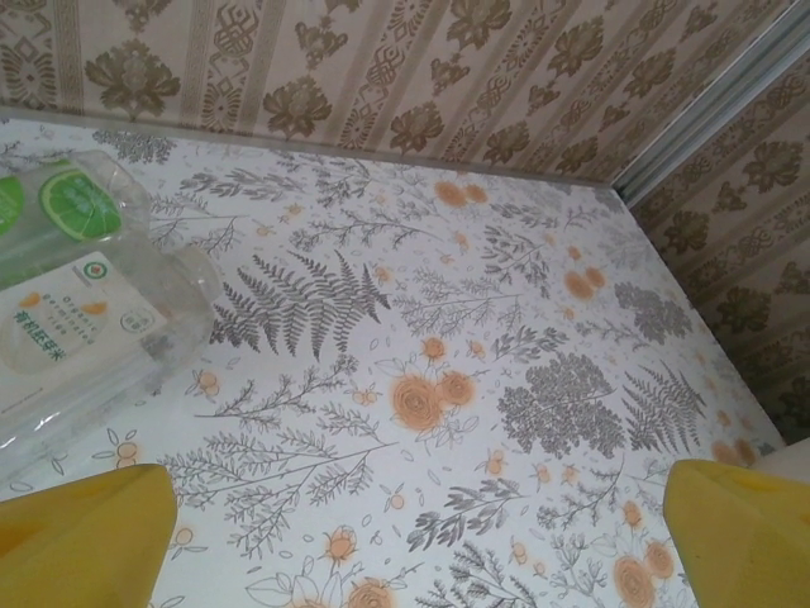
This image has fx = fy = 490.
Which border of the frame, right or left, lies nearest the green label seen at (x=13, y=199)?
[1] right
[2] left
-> 2
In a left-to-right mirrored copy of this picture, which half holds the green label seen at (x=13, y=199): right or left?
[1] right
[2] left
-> 1
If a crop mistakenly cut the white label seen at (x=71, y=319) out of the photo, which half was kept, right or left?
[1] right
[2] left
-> 1
